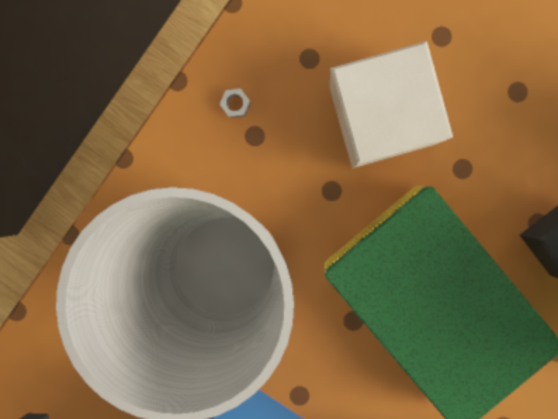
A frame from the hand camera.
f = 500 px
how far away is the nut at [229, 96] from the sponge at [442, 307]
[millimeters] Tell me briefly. Around 143 millimeters.
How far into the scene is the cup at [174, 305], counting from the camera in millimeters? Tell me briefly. Depth: 245 millimeters.
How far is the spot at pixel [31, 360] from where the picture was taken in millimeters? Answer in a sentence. It's about 273 millimeters away.
